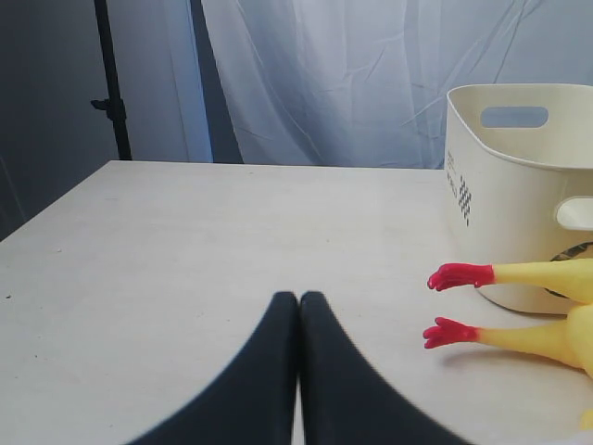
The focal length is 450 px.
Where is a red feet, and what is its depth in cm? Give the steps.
Position in the image: (449, 331)
Edge pixels: (423, 334), (472, 326)
Size in the image = sqrt((472 - 423)**2 + (334 - 326)**2) = 50 px
Actual size ~ 3.8 cm
Distance = focal length * actual size / size in the image = 450 * 3.8 / 50 = 34.2 cm
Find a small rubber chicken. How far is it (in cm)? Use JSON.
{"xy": [565, 340], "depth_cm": 32.9}
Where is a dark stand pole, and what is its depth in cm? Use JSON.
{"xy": [114, 107], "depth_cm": 80.6}
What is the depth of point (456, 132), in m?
0.45
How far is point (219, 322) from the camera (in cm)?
40.5
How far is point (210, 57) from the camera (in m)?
0.95
